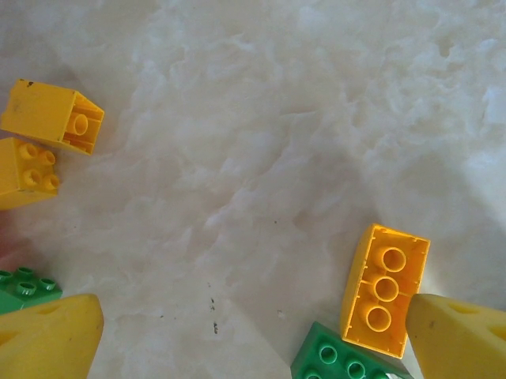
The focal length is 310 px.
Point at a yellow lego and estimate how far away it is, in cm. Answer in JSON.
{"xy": [389, 262], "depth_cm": 17.0}
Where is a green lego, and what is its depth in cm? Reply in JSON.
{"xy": [326, 357], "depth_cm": 16.2}
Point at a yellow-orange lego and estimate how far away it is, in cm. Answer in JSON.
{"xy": [28, 181], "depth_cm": 17.6}
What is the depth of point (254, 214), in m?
0.195
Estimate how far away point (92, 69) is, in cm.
21.3
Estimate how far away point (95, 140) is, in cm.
20.4
